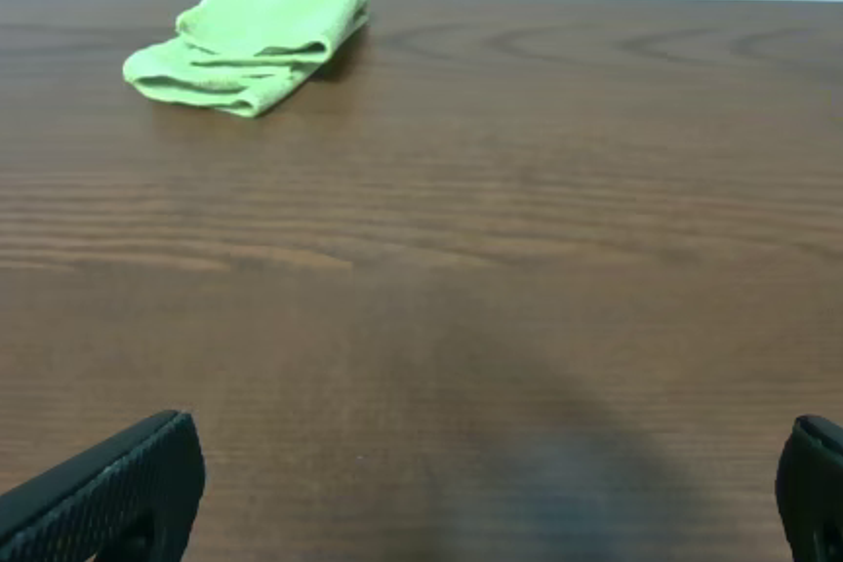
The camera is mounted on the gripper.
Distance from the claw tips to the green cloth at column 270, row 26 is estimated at 0.437 m.
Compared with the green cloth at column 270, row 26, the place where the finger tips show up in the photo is lower.
